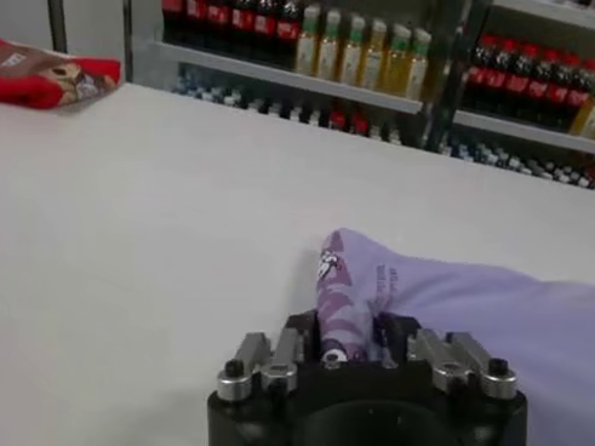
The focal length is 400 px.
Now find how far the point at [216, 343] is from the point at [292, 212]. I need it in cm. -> 15
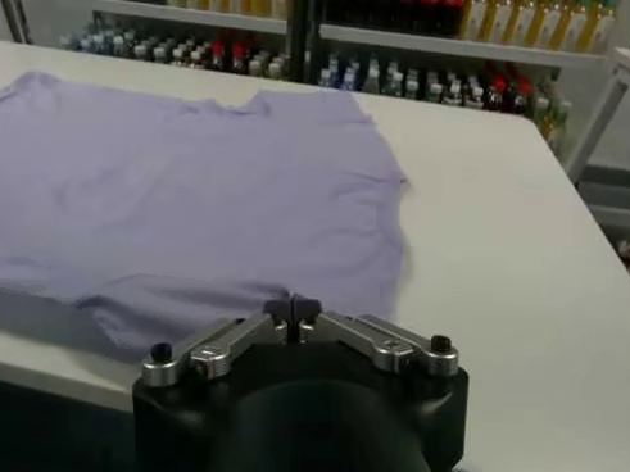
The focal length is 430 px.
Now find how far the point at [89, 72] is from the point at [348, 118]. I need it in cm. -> 43
